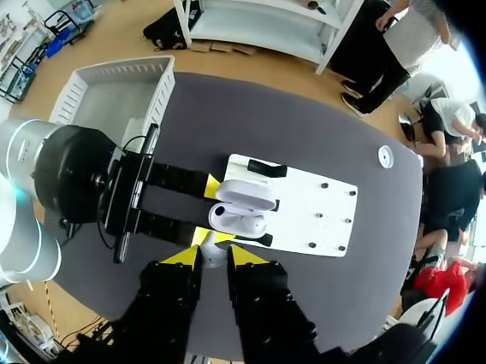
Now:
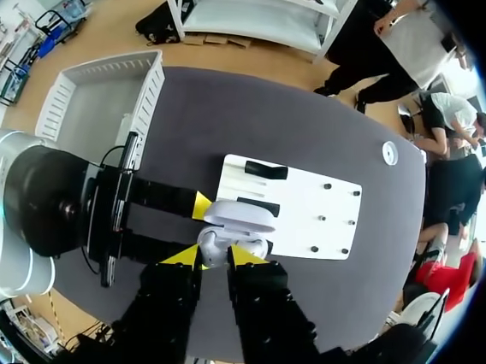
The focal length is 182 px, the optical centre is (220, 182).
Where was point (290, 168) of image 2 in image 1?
[289, 168]
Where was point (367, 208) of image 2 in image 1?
[363, 208]
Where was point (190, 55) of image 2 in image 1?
[197, 62]
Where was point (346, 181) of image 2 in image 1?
[341, 181]
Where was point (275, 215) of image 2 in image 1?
[275, 210]
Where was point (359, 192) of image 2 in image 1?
[355, 192]
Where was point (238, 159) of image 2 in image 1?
[241, 158]
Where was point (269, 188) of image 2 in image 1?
[269, 185]
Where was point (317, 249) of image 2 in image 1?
[314, 245]
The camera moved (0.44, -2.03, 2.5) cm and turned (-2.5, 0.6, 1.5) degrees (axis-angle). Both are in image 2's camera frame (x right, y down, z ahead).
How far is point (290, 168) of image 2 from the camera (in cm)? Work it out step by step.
Same point in image 1: (289, 168)
Lens distortion: small
With the camera's turn undone = (289, 168) rotated by (2.5, -0.6, -1.5) degrees = (287, 158)
Disparity in y = 158 - 168 = -10 px
Pixels from centre = 158 - 182 = -24 px
Depth = (focal length × move down - pixels from centre × move ahead) / disparity = (182 × (-2.03) - (-24) × 2.5) / (-10) = (-369.46 - (-60)) / (-10) = -309.46 / (-10) = 30.9 cm
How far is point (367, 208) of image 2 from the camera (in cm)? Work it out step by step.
Same point in image 1: (363, 208)
Lens distortion: too large to triangulate
Depth ≈ 30.0 cm
